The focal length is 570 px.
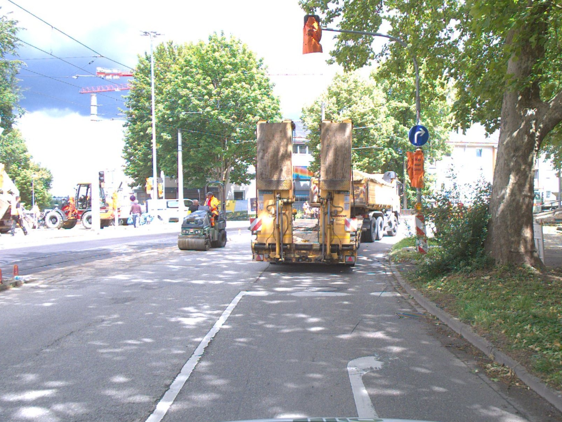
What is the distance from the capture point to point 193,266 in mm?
15178

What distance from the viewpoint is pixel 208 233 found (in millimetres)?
19578

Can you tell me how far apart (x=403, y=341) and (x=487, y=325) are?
104cm

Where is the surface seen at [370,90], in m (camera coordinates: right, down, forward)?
(8.85, -11.35, 55.70)

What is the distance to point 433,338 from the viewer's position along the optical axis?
6739 millimetres

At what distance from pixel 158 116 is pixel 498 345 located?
41362 millimetres

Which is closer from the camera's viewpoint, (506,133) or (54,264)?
(506,133)

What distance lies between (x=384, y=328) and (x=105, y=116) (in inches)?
988

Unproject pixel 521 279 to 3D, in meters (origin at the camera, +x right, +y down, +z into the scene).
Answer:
(3.96, 1.07, 9.16)

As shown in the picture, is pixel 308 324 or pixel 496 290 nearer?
pixel 308 324

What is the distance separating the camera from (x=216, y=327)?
741cm

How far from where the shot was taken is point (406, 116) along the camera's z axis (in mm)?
63399

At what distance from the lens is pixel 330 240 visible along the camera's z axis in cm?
1301

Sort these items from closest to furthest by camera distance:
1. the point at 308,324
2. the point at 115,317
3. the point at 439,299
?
the point at 308,324
the point at 115,317
the point at 439,299

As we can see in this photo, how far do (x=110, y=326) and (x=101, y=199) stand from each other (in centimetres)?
2341

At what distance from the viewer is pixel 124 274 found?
1317 cm

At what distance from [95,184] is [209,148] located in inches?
625

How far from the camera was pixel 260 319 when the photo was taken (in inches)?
317

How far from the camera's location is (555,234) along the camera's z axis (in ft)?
69.4

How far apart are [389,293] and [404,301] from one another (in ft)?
3.11

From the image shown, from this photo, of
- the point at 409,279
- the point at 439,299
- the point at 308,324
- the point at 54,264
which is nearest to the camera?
the point at 308,324

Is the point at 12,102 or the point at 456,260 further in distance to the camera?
the point at 12,102

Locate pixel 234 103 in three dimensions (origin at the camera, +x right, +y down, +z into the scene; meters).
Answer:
(-3.87, -8.51, 47.19)
